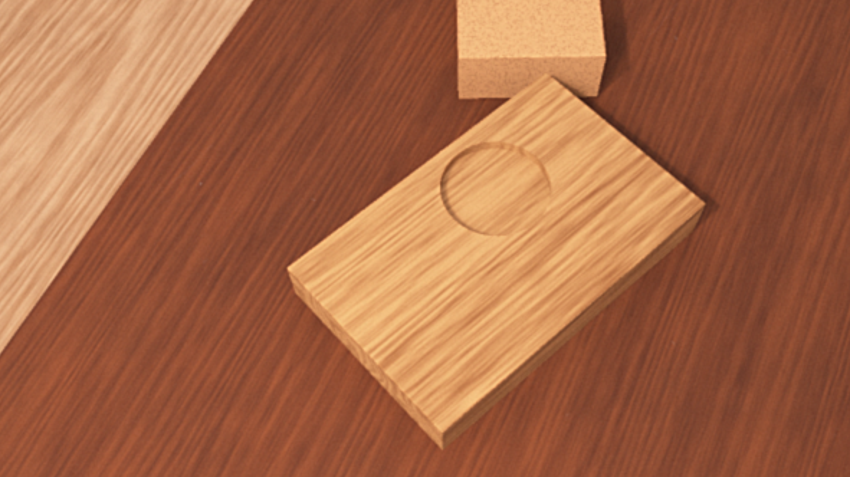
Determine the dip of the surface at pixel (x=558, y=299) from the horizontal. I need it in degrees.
0°
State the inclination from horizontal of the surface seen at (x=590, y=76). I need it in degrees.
90°
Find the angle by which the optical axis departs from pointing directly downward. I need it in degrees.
30°
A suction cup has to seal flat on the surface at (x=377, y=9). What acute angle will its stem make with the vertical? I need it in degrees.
0°
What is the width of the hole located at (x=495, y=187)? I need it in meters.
0.05m
